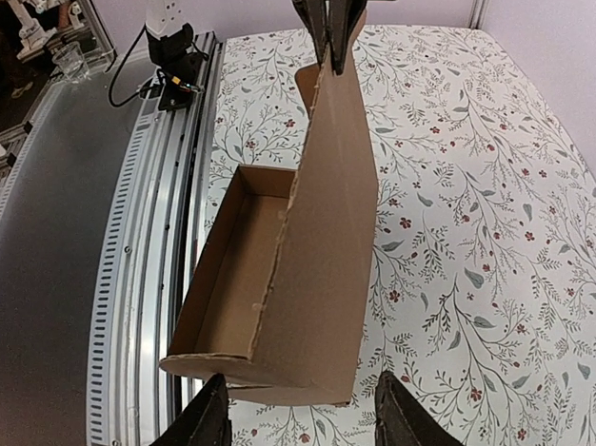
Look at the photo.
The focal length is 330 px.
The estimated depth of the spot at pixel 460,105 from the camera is 21.1 in.
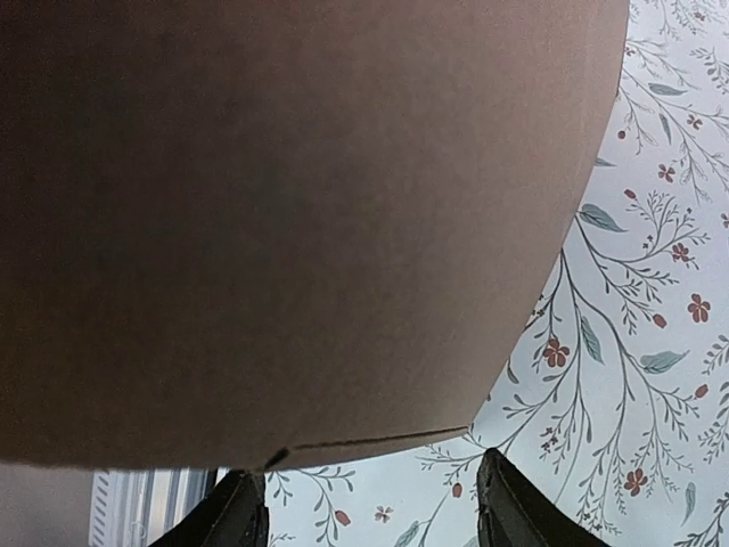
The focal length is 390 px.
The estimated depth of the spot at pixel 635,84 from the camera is 9.0 in.
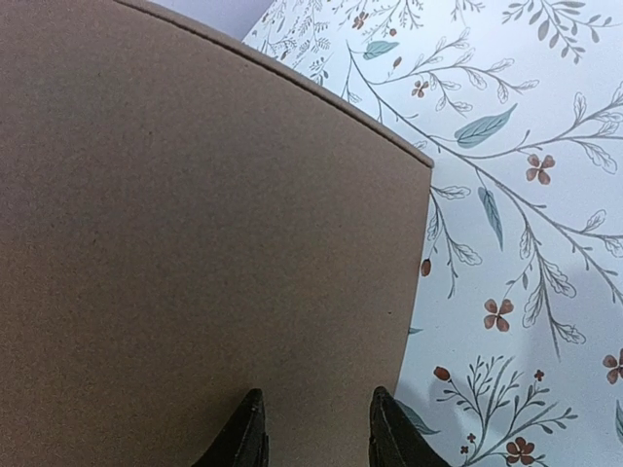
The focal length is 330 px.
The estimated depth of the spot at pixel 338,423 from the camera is 4.7 in.
